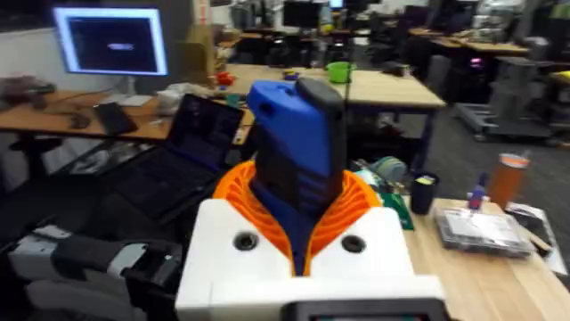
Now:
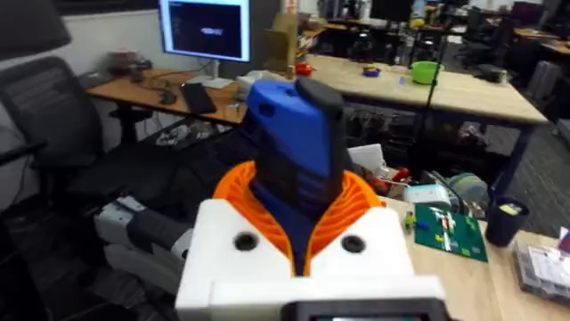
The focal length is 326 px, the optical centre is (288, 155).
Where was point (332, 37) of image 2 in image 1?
[249, 45]
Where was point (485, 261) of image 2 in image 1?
[413, 230]
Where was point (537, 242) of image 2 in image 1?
[450, 205]
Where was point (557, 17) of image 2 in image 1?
[441, 17]
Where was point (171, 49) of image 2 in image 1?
[76, 69]
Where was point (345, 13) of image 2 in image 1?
[258, 23]
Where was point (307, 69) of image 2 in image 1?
[229, 78]
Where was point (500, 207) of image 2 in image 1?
[417, 179]
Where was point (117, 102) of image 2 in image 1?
[17, 132]
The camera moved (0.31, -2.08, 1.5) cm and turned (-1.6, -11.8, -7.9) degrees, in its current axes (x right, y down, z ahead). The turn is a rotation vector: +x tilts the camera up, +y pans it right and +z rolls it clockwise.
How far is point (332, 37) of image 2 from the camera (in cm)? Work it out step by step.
Match in image 1: (249, 45)
Lens distortion: small
Corrected for the turn = (249, 45) rotated by (1.6, 11.8, 7.9) degrees = (332, 35)
Shift in y = 35 - 37 = -2 px, too small to triangulate
Estimated depth: about 473.4 cm
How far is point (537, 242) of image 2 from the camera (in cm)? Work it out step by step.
Match in image 1: (450, 205)
Lens distortion: small
Corrected for the turn = (450, 205) rotated by (1.6, 11.8, 7.9) degrees = (534, 232)
Shift in y = 232 - 242 = -10 px
Pixels from centre = 232 - 155 = 77 px
Depth = (focal length * move down - pixels from centre * move ahead) / shift = (326 * (-2.08) - 77 * 1.5) / (-10) = (-678.08 - 115.5) / (-10) = -793.58 / (-10) = 79.4 cm
